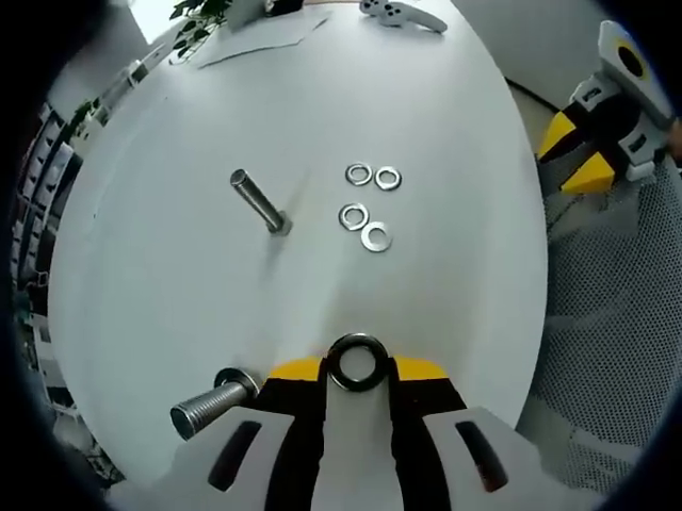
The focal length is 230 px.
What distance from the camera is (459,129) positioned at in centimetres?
16.3

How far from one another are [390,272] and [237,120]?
0.698ft

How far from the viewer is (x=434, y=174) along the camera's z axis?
0.497 feet

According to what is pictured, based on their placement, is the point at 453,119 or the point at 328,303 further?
the point at 453,119

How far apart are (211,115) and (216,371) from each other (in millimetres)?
267

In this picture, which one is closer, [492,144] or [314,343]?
[314,343]

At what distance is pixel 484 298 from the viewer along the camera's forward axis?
0.129 metres

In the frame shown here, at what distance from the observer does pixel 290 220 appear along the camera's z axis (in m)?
0.147

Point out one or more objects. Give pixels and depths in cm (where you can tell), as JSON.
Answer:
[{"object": "grey mesh seat", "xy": [618, 319]}, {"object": "white game controller", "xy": [402, 12]}, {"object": "dark metal washer", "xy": [357, 361], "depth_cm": 12.4}, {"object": "threaded stud", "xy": [214, 401], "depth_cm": 7.8}]

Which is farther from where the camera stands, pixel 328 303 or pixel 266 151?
pixel 266 151

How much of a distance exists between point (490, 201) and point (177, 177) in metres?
0.287

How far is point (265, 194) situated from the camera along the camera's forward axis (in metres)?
0.153

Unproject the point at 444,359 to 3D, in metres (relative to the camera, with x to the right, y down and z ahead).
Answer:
(0.057, 0.062, 0.122)

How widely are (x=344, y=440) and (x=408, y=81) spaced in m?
0.325

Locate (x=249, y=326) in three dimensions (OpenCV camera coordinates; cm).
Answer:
(-6.7, 4.3, 13.1)

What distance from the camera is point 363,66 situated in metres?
0.193

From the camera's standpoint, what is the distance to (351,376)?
12.2cm

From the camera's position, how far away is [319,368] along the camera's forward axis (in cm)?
9.2
